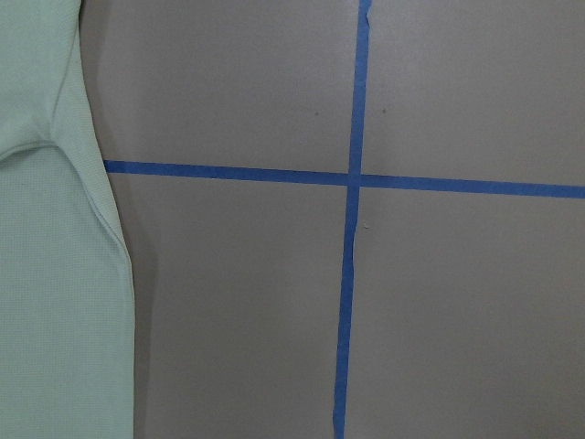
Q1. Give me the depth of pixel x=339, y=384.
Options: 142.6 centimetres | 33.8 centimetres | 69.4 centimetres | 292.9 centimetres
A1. 33.8 centimetres

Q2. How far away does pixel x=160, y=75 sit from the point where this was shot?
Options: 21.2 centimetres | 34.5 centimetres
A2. 34.5 centimetres

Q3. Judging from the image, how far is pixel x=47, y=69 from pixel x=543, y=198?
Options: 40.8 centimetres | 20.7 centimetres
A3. 40.8 centimetres

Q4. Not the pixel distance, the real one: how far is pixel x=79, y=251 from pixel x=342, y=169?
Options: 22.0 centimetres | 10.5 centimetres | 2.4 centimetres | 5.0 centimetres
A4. 22.0 centimetres

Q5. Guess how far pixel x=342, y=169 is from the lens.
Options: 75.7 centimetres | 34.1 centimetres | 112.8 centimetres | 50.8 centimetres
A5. 34.1 centimetres

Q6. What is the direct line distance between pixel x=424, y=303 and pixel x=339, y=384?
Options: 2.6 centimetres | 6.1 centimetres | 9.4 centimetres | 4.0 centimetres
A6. 9.4 centimetres

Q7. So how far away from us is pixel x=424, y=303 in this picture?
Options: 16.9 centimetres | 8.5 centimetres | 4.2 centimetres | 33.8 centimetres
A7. 33.8 centimetres

